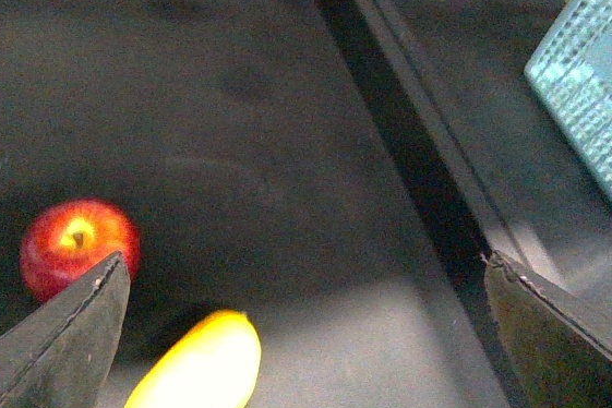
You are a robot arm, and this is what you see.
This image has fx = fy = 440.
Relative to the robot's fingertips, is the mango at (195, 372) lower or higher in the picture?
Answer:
In the picture, the mango at (195, 372) appears lower than the robot's fingertips.
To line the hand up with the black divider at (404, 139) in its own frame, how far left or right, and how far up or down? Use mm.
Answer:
Aligning the claw with the black divider at (404, 139) in the gripper's frame takes 140 millimeters right and 137 millimeters down.
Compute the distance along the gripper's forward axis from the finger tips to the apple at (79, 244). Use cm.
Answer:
Roughly 13.9 centimeters.
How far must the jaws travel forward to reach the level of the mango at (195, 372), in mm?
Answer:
That'd be 94 millimeters.
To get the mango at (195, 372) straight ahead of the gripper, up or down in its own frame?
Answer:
In the gripper frame, pointing straight at the mango at (195, 372) requires the gripper to move down.
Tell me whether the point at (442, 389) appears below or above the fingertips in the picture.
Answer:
In the picture, the point at (442, 389) is below the fingertips.
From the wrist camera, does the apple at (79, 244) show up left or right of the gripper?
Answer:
Left for the apple at (79, 244).
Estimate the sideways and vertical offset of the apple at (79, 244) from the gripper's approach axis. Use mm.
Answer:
The alignment correction needed for the apple at (79, 244) in the gripper's own frame is 127 millimeters left and 114 millimeters down.
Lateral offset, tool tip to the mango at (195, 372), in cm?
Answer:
My estimate is 5.1 centimeters left.
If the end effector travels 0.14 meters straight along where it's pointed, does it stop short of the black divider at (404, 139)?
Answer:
yes
